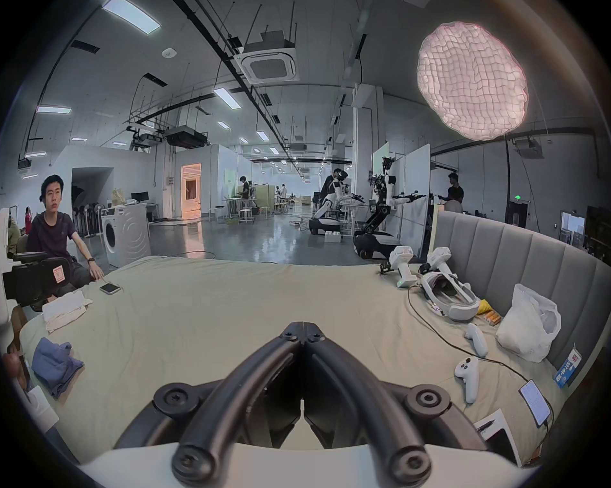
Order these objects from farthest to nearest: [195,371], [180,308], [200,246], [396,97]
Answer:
[396,97]
[200,246]
[180,308]
[195,371]

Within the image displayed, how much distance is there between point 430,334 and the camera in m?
0.431

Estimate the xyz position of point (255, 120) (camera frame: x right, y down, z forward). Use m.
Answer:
(-1.956, -4.825, 5.888)

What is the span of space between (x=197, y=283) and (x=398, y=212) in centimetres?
360.1

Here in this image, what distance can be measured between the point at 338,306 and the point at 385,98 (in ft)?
23.768

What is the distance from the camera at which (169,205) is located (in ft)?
19.268

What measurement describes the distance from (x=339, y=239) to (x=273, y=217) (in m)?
3.489

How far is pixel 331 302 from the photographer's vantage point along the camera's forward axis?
0.639 metres

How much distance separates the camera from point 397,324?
500 mm

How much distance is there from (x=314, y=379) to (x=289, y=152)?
25.750 feet

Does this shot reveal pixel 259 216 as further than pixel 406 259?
Yes

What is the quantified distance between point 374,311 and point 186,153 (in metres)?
8.210

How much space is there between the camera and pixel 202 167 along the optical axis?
5955mm

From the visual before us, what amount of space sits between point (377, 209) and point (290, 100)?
5.773m

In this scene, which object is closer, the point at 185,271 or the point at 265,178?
the point at 185,271

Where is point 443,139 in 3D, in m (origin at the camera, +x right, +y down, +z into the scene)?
(5.812, -4.401, 5.419)

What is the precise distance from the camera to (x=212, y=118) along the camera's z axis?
5.409m

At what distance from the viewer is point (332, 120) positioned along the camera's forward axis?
6.006 meters

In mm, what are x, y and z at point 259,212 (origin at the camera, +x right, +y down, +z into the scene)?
(-1707, -1177, 6655)

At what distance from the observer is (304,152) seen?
6.948m

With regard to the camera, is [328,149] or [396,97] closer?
[396,97]

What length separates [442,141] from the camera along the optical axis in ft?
18.044

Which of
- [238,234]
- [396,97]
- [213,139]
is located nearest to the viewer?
[238,234]
